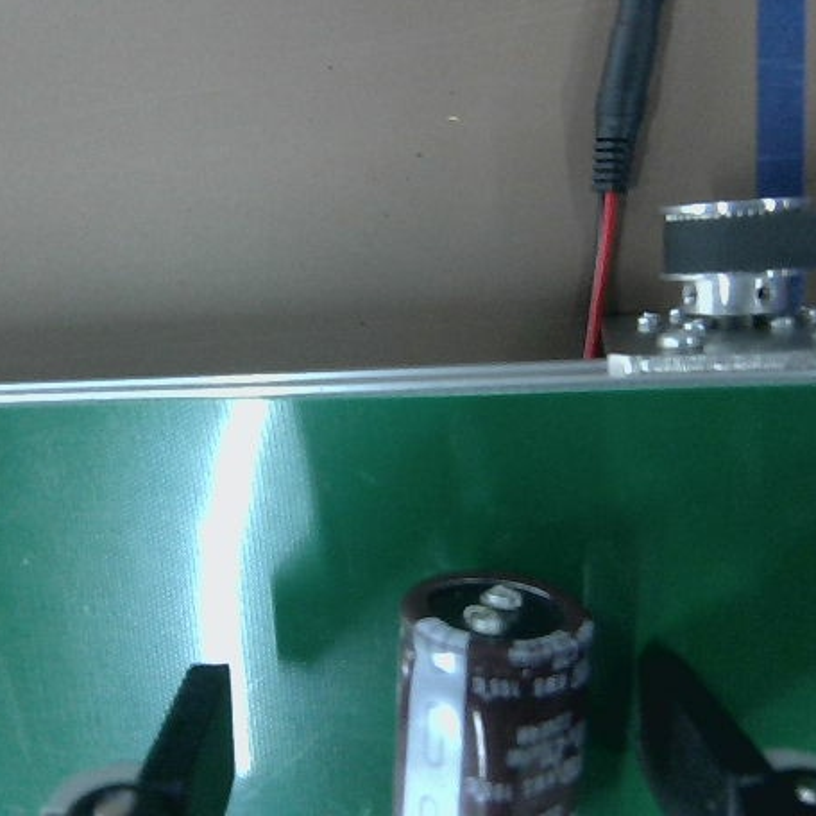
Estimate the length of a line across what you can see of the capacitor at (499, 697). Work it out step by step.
Physical span ≈ 2.8 cm
Edge pixels: (398, 693), (588, 701)
Apparent span = √((588 − 398)² + (701 − 693)²) = 190 px
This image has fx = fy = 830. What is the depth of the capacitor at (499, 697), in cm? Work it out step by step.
Depth = focal length × physical span / apparent span = 830 × 2.8 / 190 = 12.2 cm
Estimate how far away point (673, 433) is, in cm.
13.6
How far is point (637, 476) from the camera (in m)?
0.139
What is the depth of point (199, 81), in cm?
21.3
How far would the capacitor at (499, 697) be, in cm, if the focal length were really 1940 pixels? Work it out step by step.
Depth = focal length × physical span / apparent span = 1940 × 2.8 / 190 = 28.6 cm
